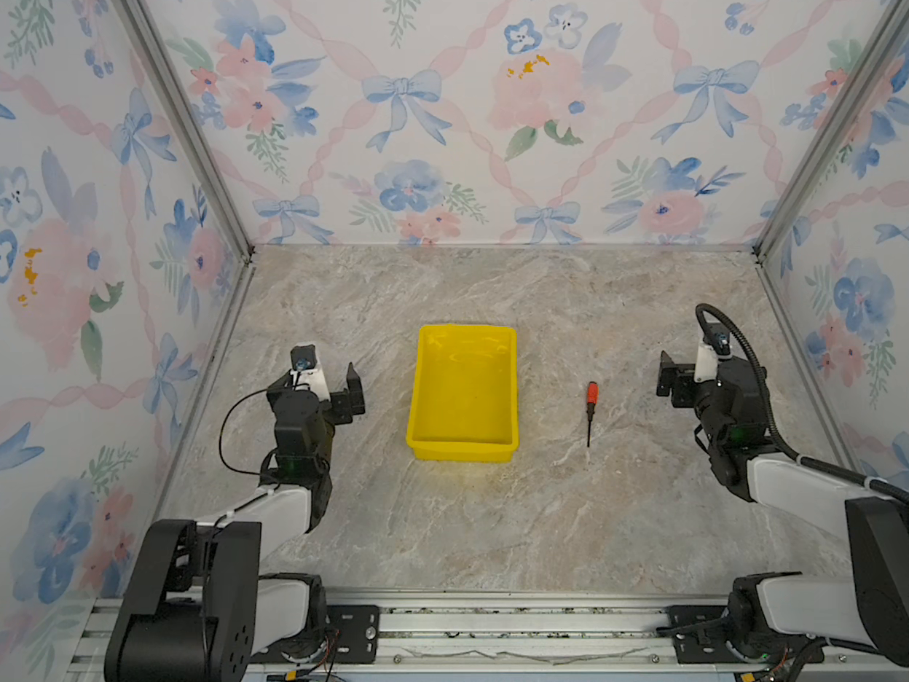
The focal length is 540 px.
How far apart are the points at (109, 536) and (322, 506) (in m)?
0.380
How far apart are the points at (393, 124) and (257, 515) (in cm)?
74.5
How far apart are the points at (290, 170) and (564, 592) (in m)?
0.909
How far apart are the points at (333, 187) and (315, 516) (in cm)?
68.8
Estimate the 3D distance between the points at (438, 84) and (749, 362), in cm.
69.0
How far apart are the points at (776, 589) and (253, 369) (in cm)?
89.0
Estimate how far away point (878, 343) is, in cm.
91.8
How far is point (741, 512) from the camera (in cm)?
86.3
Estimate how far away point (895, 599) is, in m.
0.432
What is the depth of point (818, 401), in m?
1.017
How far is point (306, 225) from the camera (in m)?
1.221
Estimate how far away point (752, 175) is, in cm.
111.1
